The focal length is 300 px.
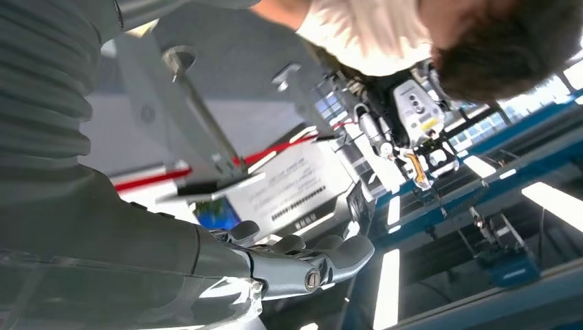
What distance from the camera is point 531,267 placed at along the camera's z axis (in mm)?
1767

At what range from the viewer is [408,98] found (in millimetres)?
1937

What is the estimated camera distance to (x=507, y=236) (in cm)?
186.2

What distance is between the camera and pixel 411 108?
1.94 m

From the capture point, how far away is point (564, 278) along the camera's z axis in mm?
1808

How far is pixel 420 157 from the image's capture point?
2070 millimetres
